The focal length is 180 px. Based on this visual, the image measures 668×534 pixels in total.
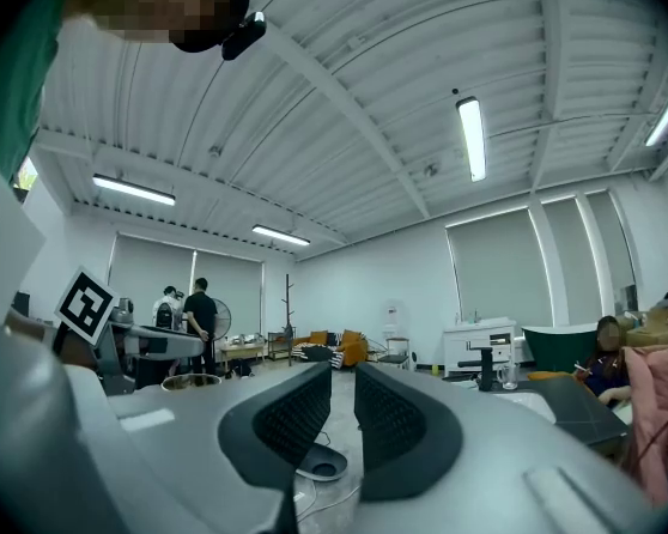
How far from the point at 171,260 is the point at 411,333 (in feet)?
16.011

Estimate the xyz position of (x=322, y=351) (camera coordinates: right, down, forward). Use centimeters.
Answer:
(-23.0, 163.6, 332.7)

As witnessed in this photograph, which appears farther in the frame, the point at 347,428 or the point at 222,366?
the point at 222,366

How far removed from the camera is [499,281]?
2214mm

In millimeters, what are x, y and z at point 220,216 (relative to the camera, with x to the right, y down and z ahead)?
(-2018, -915, 2929)

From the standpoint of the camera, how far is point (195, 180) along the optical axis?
6.148 ft

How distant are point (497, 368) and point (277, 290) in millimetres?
4681

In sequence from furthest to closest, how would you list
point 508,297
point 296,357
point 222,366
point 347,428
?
1. point 296,357
2. point 222,366
3. point 508,297
4. point 347,428

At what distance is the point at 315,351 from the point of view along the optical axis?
342.4 centimetres

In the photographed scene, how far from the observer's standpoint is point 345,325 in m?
3.817

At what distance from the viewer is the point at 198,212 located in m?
2.705

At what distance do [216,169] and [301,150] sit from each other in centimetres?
108.6

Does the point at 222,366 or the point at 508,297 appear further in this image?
the point at 222,366

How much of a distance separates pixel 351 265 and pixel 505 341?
10.247ft

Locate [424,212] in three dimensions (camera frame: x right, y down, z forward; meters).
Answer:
(1.479, -0.908, 2.743)

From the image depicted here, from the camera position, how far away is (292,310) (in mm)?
4804

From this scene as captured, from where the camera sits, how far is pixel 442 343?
253.2 centimetres

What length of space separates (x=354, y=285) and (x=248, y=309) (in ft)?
8.506

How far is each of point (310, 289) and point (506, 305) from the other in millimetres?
4136

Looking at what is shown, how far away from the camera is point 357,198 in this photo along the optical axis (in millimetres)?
2697

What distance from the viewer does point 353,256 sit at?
13.230 ft

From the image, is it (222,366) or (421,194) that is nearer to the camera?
(421,194)

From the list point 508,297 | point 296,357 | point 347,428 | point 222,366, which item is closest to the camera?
point 347,428
